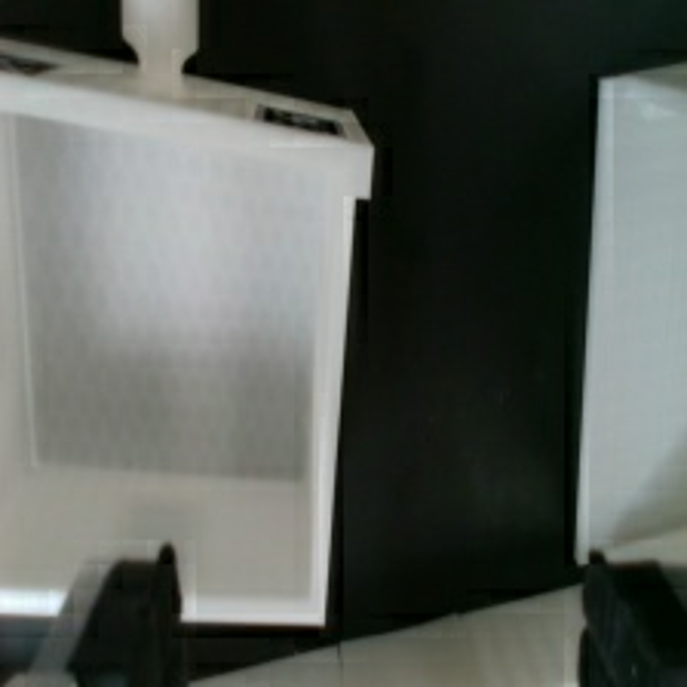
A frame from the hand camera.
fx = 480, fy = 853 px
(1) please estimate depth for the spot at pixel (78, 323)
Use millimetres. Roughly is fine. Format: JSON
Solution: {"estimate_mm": 164}
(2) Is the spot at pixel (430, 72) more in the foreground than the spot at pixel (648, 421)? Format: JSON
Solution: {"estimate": true}
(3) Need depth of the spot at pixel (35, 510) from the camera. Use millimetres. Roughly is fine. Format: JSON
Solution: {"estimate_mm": 160}
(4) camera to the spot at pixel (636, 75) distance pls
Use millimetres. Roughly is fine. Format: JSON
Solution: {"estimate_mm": 170}
